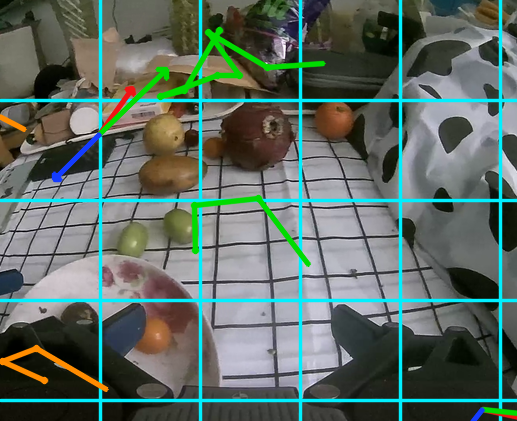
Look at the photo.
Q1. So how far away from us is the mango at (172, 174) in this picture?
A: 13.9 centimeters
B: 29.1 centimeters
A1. B

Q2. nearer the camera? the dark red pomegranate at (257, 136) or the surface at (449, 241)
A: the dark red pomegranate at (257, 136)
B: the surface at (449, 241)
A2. B

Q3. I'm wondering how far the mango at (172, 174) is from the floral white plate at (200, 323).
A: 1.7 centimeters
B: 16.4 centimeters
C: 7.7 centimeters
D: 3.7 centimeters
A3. B

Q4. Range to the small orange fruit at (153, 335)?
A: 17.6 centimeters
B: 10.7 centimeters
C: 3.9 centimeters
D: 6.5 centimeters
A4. A

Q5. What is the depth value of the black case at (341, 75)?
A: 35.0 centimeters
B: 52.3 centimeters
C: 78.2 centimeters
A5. A

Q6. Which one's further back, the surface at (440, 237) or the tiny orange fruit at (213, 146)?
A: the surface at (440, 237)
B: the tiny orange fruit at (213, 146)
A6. B

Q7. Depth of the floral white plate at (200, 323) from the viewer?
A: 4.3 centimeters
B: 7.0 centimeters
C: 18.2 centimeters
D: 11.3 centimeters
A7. C

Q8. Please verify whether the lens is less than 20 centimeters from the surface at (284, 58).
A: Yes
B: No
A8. B

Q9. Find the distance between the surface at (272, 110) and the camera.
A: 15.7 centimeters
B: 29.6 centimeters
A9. B

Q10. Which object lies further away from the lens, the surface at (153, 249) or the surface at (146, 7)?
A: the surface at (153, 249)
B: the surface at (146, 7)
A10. B

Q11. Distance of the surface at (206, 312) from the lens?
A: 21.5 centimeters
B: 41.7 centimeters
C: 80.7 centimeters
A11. A

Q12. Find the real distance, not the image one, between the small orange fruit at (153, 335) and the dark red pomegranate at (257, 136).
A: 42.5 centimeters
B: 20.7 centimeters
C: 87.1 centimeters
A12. B

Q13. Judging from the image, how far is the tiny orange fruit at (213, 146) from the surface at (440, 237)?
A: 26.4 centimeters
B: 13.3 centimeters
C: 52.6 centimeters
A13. A

